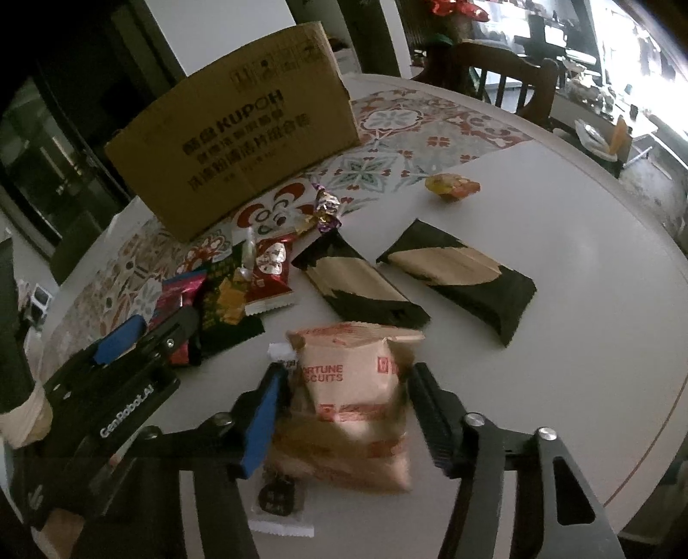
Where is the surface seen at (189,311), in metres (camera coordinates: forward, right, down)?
(0.152, -0.104, 0.010)

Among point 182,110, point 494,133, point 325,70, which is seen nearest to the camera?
point 182,110

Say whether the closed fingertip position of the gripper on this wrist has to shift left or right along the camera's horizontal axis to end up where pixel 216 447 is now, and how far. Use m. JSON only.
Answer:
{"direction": "left", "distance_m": 0.039}

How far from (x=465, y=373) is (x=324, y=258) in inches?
4.26

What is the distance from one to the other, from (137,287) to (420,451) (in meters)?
0.348

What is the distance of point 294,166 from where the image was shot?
0.248 m

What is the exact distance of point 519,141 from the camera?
0.203 meters

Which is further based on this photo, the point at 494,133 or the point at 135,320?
the point at 494,133

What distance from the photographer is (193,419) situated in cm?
14.4

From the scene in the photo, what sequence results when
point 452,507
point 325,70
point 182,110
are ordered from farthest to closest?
1. point 325,70
2. point 182,110
3. point 452,507

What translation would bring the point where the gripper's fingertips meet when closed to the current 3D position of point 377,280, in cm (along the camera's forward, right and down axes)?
(2.2, 1.6, -4.5)

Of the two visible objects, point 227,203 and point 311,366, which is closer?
point 311,366

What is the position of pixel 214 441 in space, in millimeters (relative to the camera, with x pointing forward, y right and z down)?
(62, -39, 43)

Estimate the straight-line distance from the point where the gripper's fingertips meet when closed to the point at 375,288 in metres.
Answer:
0.047

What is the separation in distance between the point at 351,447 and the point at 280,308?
0.106 metres

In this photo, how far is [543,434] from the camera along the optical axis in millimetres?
58

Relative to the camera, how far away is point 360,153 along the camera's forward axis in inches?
9.87

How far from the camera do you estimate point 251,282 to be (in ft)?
0.565

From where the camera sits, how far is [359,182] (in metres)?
0.222

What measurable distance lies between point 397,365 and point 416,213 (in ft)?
0.384

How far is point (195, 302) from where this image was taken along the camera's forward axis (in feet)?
0.604

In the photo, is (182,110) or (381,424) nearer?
(381,424)

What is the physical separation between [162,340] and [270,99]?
21.4cm

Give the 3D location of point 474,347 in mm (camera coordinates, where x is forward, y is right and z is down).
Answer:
(124, 65, 26)

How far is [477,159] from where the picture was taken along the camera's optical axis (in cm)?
20.0

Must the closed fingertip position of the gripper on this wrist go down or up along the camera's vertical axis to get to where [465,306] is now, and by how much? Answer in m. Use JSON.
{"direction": "up", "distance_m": 0.031}
